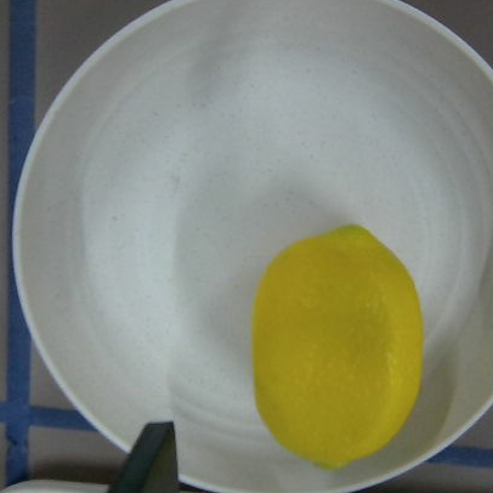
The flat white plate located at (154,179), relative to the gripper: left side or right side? Left.
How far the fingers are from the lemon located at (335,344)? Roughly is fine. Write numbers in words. Three centimetres.
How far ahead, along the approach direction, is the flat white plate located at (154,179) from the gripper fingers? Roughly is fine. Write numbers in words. Seven centimetres.
